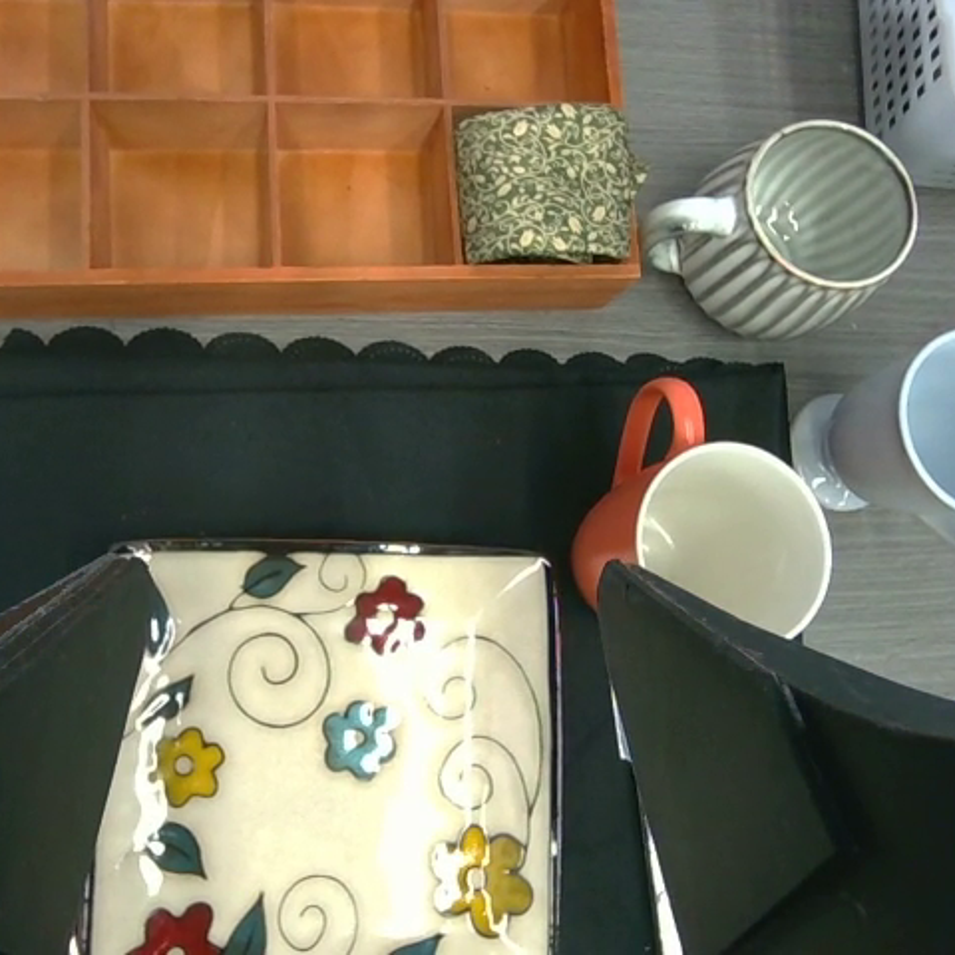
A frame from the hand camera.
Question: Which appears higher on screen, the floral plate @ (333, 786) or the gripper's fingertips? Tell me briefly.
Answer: In the picture, the gripper's fingertips appear higher than the floral plate @ (333, 786).

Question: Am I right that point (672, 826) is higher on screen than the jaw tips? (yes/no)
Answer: No.

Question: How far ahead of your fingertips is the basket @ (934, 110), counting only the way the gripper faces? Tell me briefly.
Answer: 30.2 cm ahead.

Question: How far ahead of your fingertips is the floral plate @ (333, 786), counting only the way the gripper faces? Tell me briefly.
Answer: 4.0 cm ahead.

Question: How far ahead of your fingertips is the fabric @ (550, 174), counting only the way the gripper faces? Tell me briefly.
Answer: 24.3 cm ahead.

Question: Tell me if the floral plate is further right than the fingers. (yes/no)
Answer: No

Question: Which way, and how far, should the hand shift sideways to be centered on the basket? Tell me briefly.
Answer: Looks like 27.5 cm right.

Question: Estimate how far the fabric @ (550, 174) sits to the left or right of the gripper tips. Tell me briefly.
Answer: 7.6 cm right or so.

